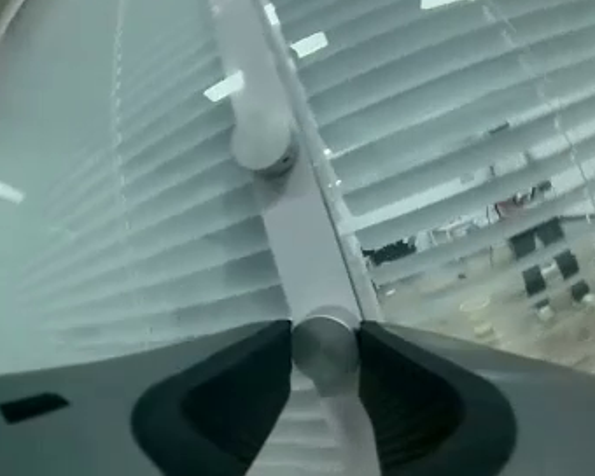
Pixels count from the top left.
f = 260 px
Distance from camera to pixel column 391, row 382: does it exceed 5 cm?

yes

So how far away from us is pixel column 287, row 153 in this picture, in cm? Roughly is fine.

approximately 12 cm

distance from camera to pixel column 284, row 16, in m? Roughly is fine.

approximately 0.16 m

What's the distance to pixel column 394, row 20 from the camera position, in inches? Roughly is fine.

approximately 5 in

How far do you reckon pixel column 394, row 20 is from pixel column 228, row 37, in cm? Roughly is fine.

approximately 11 cm

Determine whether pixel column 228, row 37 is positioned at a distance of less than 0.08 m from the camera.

no

